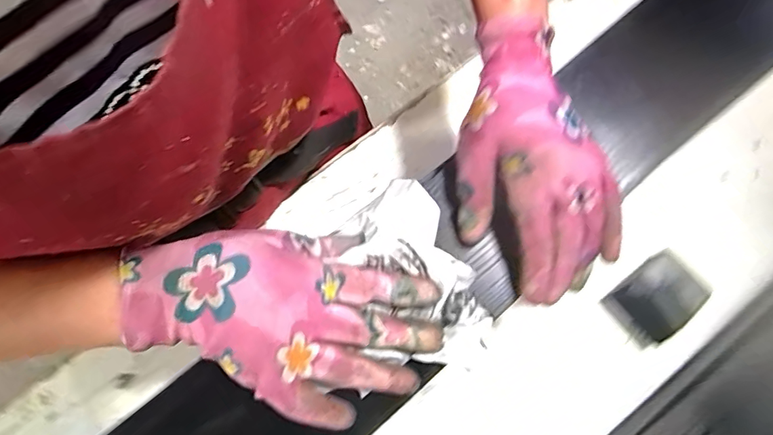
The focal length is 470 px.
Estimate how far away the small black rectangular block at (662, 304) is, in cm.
40.9
